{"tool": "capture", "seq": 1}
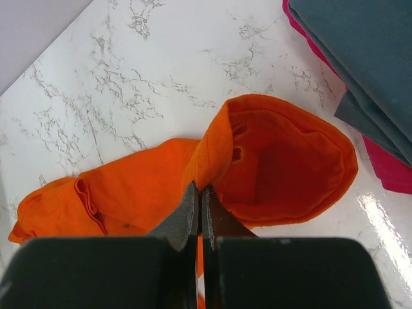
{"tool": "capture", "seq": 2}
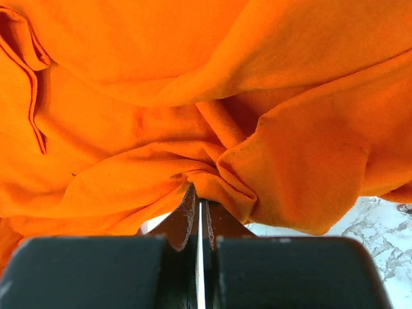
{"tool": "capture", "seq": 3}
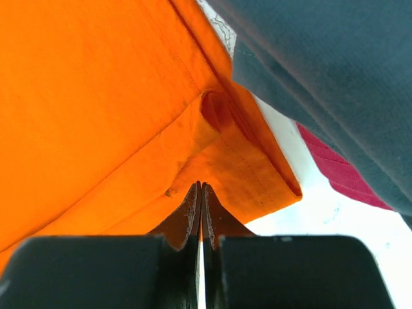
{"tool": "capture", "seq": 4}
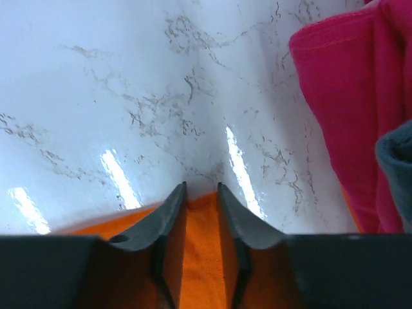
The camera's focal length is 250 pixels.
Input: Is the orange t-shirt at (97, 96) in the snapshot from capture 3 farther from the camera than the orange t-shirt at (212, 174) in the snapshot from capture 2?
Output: Yes
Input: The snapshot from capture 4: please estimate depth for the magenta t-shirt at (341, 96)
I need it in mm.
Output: Approximately 97 mm
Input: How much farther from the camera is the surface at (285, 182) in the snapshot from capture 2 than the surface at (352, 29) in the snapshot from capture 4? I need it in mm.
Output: 25 mm
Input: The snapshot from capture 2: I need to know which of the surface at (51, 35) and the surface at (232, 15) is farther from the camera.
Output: The surface at (51, 35)
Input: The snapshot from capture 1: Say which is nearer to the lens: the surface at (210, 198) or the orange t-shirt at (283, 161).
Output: The surface at (210, 198)
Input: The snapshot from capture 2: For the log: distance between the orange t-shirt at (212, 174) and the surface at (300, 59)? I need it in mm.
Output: Approximately 67 mm
